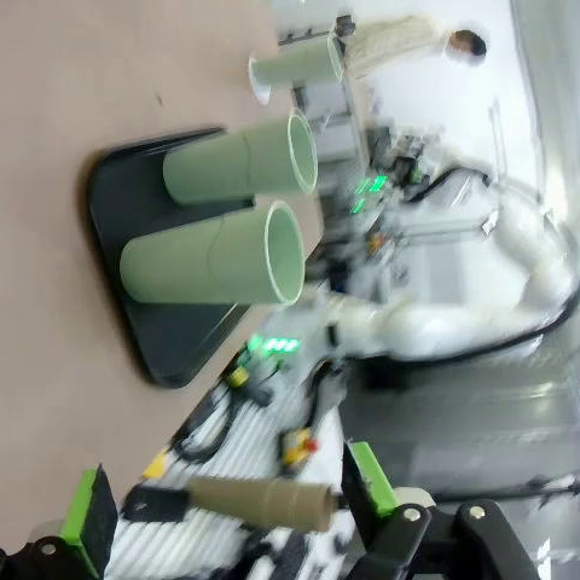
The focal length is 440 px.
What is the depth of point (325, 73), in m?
0.70
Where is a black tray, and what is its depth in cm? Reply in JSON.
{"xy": [175, 337], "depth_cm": 47.5}
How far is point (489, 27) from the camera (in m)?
2.31
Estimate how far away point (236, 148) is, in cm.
40.6
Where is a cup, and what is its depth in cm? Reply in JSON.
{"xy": [241, 256], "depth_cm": 32.4}
